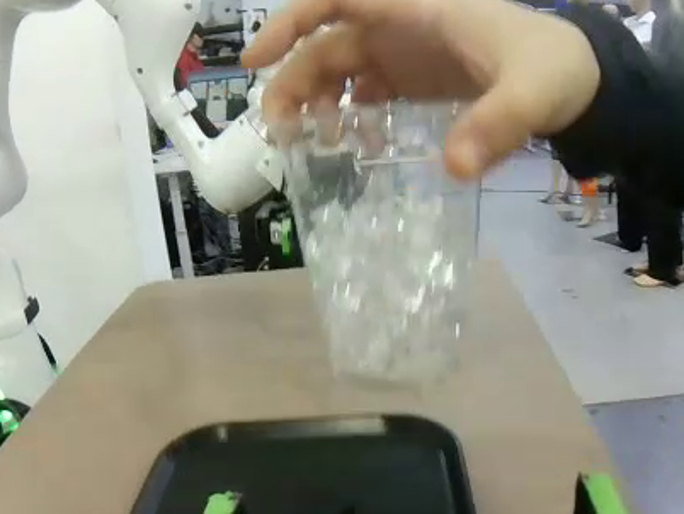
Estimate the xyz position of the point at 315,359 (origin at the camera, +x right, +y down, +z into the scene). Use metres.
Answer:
(-0.029, 0.112, 0.671)

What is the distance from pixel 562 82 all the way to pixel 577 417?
35.2 centimetres

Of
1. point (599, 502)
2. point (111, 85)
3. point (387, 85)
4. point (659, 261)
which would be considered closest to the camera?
point (599, 502)

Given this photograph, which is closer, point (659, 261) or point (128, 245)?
point (128, 245)

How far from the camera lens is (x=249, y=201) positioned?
2.484ft

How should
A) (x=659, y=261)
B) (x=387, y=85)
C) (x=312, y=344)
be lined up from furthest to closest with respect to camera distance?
1. (x=659, y=261)
2. (x=312, y=344)
3. (x=387, y=85)

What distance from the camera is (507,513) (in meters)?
0.403

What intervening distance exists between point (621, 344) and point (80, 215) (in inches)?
84.62

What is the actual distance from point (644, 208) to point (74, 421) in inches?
136.66

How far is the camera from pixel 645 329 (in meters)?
2.521

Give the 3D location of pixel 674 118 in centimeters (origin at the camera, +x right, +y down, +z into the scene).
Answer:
(16.8, -7.3, 28.0)

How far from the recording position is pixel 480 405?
1.779ft

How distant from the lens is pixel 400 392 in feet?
1.907

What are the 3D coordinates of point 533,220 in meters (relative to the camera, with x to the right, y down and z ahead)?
(1.346, -0.270, 4.237)

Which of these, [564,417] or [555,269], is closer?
[564,417]

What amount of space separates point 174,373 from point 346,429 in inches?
9.72

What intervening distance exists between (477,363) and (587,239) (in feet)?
11.290

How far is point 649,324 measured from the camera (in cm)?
256.0

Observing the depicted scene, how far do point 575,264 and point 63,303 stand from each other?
8.749ft

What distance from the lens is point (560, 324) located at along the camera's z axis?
8.742ft

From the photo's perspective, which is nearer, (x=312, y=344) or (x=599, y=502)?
(x=599, y=502)

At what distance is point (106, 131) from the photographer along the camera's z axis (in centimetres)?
178.7

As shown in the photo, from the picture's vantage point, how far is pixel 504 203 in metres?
4.721
